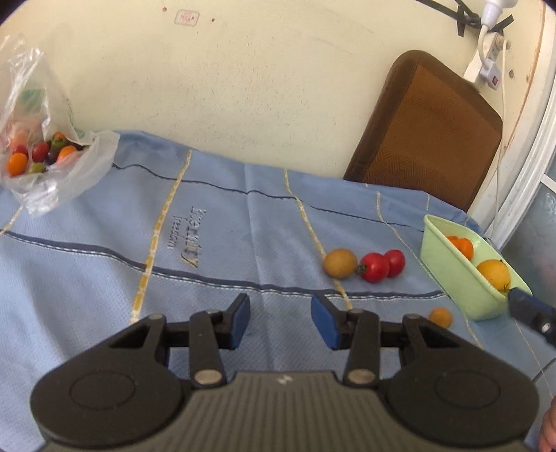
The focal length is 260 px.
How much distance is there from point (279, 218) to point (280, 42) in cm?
26.2

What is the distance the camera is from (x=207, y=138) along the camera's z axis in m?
0.371

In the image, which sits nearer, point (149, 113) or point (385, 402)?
point (385, 402)

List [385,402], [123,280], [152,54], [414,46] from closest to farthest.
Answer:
[385,402]
[123,280]
[152,54]
[414,46]

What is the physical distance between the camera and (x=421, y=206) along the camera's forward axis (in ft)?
1.561

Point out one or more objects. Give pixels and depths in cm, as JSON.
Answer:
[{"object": "light blue cloth", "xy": [215, 243], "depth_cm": 21.5}]

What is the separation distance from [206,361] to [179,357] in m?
0.073

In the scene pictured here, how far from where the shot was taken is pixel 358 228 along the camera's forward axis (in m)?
0.335

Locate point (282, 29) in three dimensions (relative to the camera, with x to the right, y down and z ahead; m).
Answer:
(-0.003, -0.302, 0.282)

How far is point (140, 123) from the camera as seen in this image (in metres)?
0.328

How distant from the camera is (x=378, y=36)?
299 millimetres

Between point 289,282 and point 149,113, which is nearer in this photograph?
point 289,282

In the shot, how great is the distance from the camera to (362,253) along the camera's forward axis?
0.913 feet

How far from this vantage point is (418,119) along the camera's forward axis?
0.375m

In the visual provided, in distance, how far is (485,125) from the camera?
0.392 metres

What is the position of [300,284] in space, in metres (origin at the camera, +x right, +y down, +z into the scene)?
(0.013, 0.036, 0.206)

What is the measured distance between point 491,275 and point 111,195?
45.6 cm

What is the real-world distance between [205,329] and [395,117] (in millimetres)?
428
